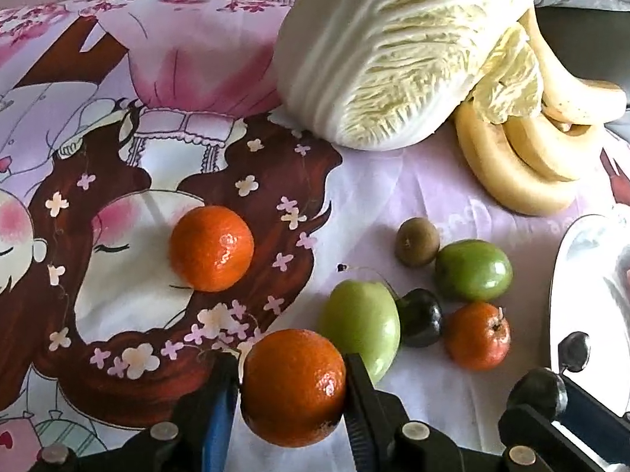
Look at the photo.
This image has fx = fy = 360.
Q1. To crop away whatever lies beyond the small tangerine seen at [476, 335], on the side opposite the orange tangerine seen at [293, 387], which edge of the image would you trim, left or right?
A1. Right.

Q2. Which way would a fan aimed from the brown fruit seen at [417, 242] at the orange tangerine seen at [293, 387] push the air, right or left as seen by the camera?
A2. Left.

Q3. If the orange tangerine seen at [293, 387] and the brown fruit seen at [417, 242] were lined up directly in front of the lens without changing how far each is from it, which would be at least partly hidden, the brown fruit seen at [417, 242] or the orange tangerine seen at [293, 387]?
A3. The brown fruit.

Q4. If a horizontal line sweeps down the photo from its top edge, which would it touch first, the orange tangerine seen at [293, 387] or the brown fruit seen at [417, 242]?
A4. The brown fruit.

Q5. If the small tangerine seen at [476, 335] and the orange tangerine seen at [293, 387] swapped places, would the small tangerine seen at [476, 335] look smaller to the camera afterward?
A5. No.

